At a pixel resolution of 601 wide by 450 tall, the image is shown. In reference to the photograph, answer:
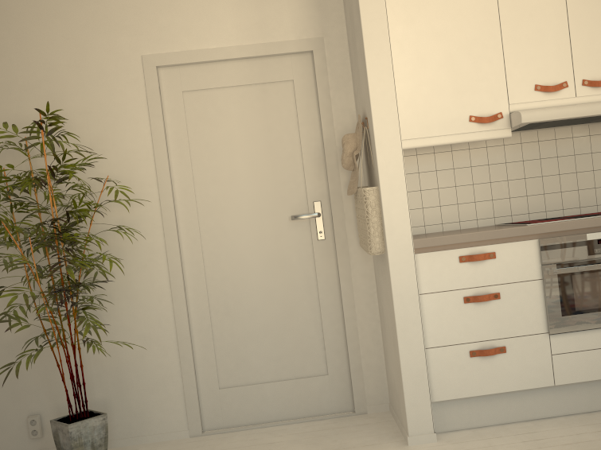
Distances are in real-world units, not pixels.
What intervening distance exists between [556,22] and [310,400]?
232 centimetres

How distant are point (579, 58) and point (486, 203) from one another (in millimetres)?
865

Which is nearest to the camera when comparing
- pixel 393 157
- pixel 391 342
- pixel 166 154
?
pixel 393 157

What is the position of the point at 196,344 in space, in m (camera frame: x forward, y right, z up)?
(3.80, -0.56, -0.64)

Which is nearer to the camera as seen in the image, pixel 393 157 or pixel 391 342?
pixel 393 157

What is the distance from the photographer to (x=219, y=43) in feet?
12.4

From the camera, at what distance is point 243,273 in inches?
150

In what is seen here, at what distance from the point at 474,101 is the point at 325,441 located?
182 cm

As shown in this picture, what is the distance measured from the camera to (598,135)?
380 cm

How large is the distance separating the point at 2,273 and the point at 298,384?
1.65 meters

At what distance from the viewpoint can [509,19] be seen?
3454 mm

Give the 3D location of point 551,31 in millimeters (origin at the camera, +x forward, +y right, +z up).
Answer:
(3456, 1240, 958)

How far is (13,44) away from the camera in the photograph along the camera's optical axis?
3.75 metres

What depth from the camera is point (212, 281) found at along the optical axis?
12.5 ft

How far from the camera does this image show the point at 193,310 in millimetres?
3795

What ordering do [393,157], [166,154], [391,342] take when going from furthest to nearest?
[166,154] > [391,342] > [393,157]

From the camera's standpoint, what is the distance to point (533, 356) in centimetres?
323

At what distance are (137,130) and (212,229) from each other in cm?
64

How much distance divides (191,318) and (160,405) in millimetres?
485

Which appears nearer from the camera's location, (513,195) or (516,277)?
(516,277)

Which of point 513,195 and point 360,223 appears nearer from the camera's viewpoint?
point 360,223

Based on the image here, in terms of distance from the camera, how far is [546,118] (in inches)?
130

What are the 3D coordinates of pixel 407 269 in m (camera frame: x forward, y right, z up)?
(3.17, 0.49, -0.20)
